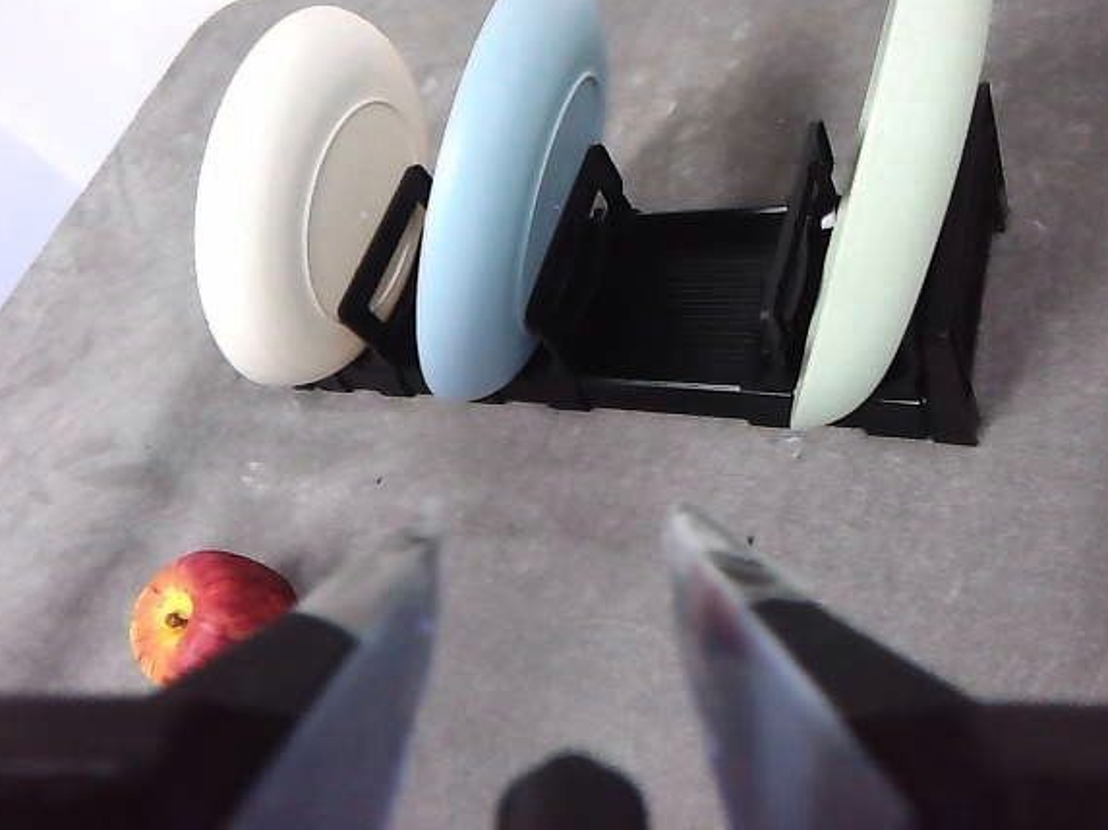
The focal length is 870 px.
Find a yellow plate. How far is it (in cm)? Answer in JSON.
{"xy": [302, 192], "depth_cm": 41.5}
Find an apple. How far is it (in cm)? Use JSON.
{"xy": [211, 616], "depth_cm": 40.8}
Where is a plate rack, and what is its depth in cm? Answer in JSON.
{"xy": [699, 316], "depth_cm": 43.6}
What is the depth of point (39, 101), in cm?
129.5
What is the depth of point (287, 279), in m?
0.42
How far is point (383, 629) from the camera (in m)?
0.09
